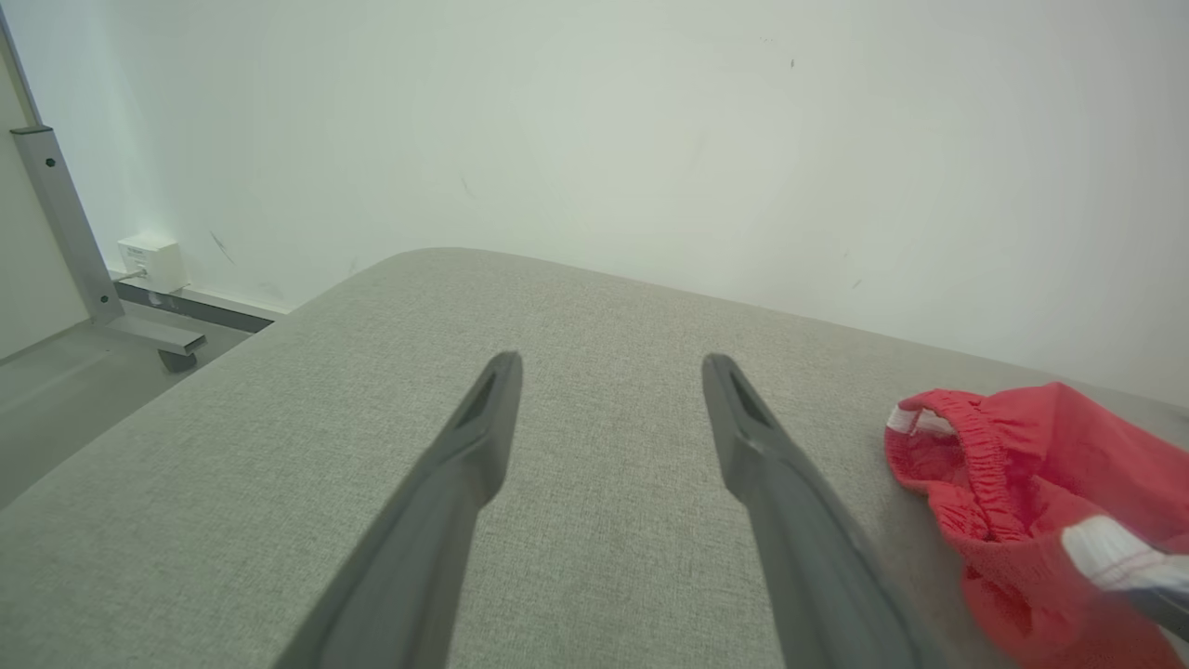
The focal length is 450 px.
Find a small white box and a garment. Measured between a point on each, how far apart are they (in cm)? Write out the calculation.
Small white box: at (150, 254), depth ≈ 74.4 cm
Garment: at (1054, 486), depth ≈ 20.7 cm
Offset across the image ≈ 102.8 cm
Depth offset = 74.4 − 20.7 = 53.7 cm
Distance = √(offset across the image² + depth offset²) = √(102.8² + 53.7²) = 116.0 cm
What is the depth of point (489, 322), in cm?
36.1
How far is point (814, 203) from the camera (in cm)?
59.5
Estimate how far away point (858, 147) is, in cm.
55.6
